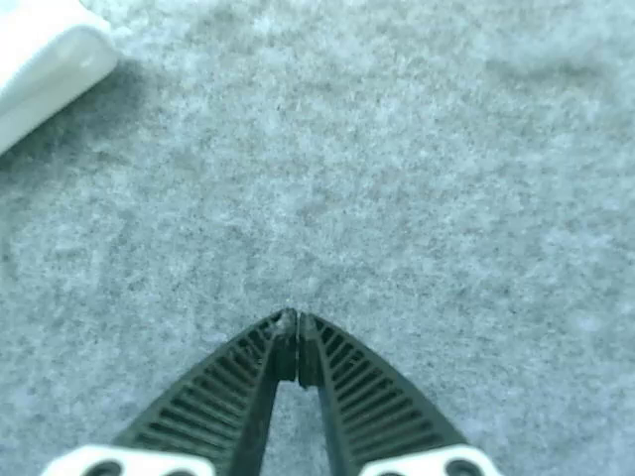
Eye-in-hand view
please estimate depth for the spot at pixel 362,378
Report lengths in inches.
3.9 in
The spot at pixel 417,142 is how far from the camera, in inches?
5.6 in
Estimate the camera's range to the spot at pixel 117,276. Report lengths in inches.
5.9 in
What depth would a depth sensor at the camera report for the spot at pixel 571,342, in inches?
5.0 in
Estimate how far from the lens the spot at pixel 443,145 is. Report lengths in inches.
5.6 in
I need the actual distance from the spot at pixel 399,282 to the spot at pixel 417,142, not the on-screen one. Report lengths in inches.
1.8 in
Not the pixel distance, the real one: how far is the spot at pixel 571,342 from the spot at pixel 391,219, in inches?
2.4 in
